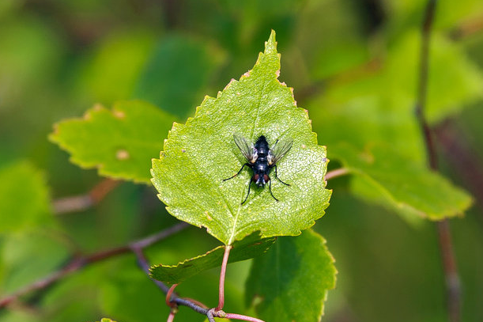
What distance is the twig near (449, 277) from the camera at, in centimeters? 19.9 centimeters
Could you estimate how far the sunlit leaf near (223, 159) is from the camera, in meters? 0.128 meters
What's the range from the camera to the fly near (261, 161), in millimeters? 126 millimeters
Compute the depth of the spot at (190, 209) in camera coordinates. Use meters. 0.129 meters
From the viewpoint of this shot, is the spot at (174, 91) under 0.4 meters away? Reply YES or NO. YES
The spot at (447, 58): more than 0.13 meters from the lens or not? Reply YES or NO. YES
